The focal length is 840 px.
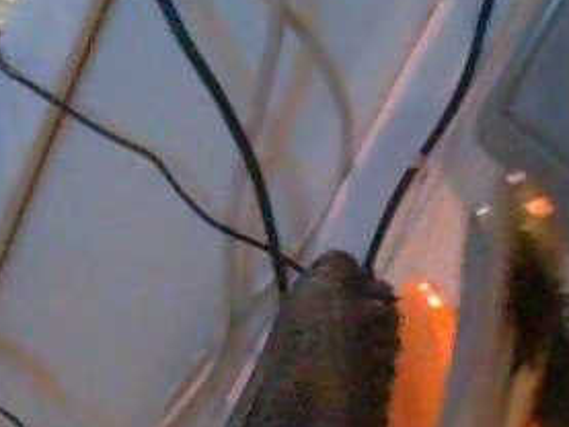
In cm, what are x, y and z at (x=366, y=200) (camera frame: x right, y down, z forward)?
(4.9, -0.7, 49.2)

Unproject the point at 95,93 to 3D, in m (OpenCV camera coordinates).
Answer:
(-0.101, -0.064, 0.477)

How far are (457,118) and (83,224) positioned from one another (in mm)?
224

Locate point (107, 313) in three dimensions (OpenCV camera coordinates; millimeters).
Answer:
(-106, 62, 522)

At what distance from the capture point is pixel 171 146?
484 mm

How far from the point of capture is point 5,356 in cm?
53.6

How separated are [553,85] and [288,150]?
17.8cm

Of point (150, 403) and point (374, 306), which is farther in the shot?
point (150, 403)

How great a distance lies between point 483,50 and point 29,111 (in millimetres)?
249

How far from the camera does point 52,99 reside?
474mm

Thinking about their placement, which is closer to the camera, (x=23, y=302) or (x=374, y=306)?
(x=374, y=306)

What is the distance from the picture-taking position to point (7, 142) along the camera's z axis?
48.3 cm

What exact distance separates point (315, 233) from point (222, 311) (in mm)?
75

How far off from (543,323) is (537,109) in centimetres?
29.0

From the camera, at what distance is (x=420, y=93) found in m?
0.474

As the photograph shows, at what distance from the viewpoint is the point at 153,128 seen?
48.1 cm

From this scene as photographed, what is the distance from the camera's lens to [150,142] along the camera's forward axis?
484 mm

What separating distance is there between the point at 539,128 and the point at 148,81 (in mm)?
222

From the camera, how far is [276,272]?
0.457 meters

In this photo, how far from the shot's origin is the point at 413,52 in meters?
0.473
